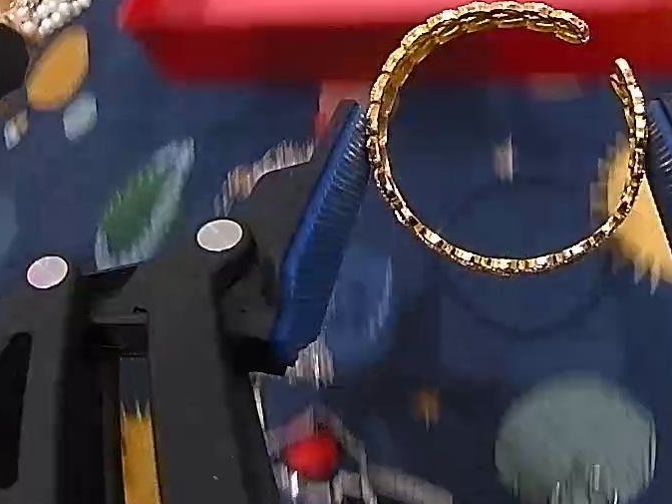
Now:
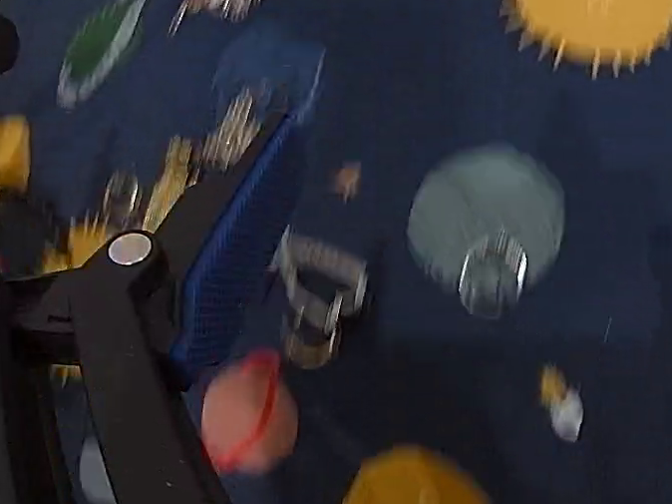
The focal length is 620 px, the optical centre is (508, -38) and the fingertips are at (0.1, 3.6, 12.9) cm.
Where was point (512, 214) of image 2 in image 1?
[602, 444]
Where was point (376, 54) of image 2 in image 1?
[451, 268]
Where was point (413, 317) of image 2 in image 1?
out of view
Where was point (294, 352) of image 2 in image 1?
out of view
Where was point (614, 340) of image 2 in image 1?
out of view
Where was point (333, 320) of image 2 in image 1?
out of view
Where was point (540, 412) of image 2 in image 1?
out of view
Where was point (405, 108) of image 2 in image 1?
[486, 332]
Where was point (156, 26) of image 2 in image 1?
[198, 204]
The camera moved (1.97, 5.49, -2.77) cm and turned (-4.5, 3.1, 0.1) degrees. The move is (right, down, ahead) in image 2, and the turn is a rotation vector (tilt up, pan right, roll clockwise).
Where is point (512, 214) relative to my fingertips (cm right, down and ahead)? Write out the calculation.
Same point in image 1: (602, 444)
Lens distortion: too large to triangulate
Depth by eye ≈ 18.3 cm
Right of the camera ≈ 0.1 cm
Down from the camera ≈ 7.9 cm
From the fingertips = (right, down, depth) − fingertips = (0.1, 7.9, 18.3) − (0.1, 3.6, 12.9) = (0.0, 4.3, 5.4) cm
If I closed now, would that point be between the fingertips? no
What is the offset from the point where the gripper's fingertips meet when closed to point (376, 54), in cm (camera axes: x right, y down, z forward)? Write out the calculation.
Same point in image 1: (451, 268)
Lens distortion: too large to triangulate
Depth by eye ≈ 22.7 cm
Right of the camera = (x − centre x) × depth / focal length = (376 − 508) × 22.7 / 620 = -4.8 cm
Down from the camera = (y − centre y) × depth / focal length = (54 − (-38)) × 22.7 / 620 = 3.4 cm
From the fingertips = (right, down, depth) − fingertips = (-4.8, 3.4, 22.7) − (0.1, 3.6, 12.9) = (-4.9, -0.2, 9.8) cm
If I closed now, would that point be between the fingertips? no
